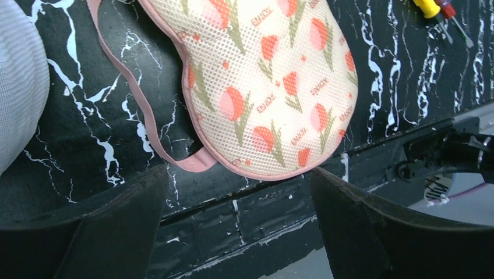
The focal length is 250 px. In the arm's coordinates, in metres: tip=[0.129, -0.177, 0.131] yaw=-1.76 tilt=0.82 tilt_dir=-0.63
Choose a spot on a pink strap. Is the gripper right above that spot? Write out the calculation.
Pink strap: pixel (196, 164)
Spot straight below the gripper: (191, 143)
Offset right in the image ≈ 0.004 m
Offset up in the image ≈ -0.021 m
Image right, in the arm's axes = (cos(yaw), sin(yaw)) = (cos(-1.76), sin(-1.76)) = (-0.188, -0.982)
Image up, in the arm's axes = (-sin(yaw), cos(yaw)) = (0.982, -0.188)
Move = offset right × image right + offset up × image up = 0.004 × (-0.188, -0.982) + (-0.021) × (0.982, -0.188) = (-0.021, 0.000) m
New position = tip + move = (0.129, -0.177) + (-0.021, 0.000) = (0.108, -0.177) m
Distance to move = √((-0.021)² + 0.000²) = 0.021 m
Lined up (within 0.02 m)? 0.021 ≥ 0.02, so no
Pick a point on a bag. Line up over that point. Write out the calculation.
Bag: pixel (270, 87)
Spot straight below the gripper: (191, 143)
Offset right in the image ≈ 0.063 m
Offset up in the image ≈ 0.055 m
Image right, in the arm's axes = (cos(yaw), sin(yaw)) = (cos(-1.76), sin(-1.76)) = (-0.188, -0.982)
Image up, in the arm's axes = (-sin(yaw), cos(yaw)) = (0.982, -0.188)
Move = offset right × image right + offset up × image up = 0.063 × (-0.188, -0.982) + 0.055 × (0.982, -0.188) = (0.042, -0.072) m
New position = tip + move = (0.129, -0.177) + (0.042, -0.072) = (0.171, -0.249) m
Distance to move = √(0.042² + (-0.072)²) = 0.083 m
Lined up before the move (within 0.02 m)? 0.083 ≥ 0.02, so no
